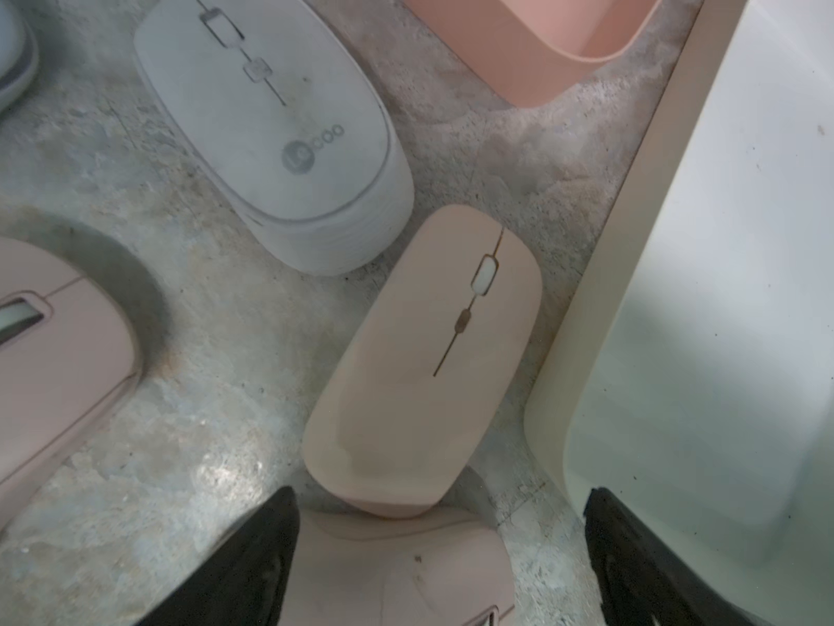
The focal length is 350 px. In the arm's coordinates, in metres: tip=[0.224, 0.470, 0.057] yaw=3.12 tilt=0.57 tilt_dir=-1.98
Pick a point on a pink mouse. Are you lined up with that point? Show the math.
Pink mouse: pixel (399, 569)
Going straight down, the gripper lands at: (418, 471)
Gap right in the image ~ -0.007 m
Gap up in the image ~ -0.025 m
Image right, in the arm's axes = (cos(yaw), sin(yaw)) = (cos(3.12), sin(3.12)) = (-1.000, 0.022)
Image up, in the arm's axes = (-sin(yaw), cos(yaw)) = (-0.022, -1.000)
Move = gap right * image right + gap up * image up = -0.007 * (-1.000, 0.022) + (-0.025) * (-0.022, -1.000) = (0.008, 0.025) m
New position = tip + move = (0.224, 0.470) + (0.008, 0.025) = (0.232, 0.495) m
Length of the move = sqrt(0.008**2 + 0.025**2) = 0.026 m
Lined up (within 0.02 m)? 0.026 >= 0.02, so no
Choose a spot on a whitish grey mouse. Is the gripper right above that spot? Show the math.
Whitish grey mouse: pixel (281, 136)
Going straight down, the gripper lands at: (418, 471)
Gap right in the image ~ -0.045 m
Gap up in the image ~ 0.097 m
Image right, in the arm's axes = (cos(yaw), sin(yaw)) = (cos(3.12), sin(3.12)) = (-1.000, 0.022)
Image up, in the arm's axes = (-sin(yaw), cos(yaw)) = (-0.022, -1.000)
Move = gap right * image right + gap up * image up = -0.045 * (-1.000, 0.022) + 0.097 * (-0.022, -1.000) = (0.043, -0.098) m
New position = tip + move = (0.224, 0.470) + (0.043, -0.098) = (0.267, 0.372) m
Length of the move = sqrt(0.043**2 + (-0.098)**2) = 0.107 m
Lined up (within 0.02 m)? 0.107 >= 0.02, so no
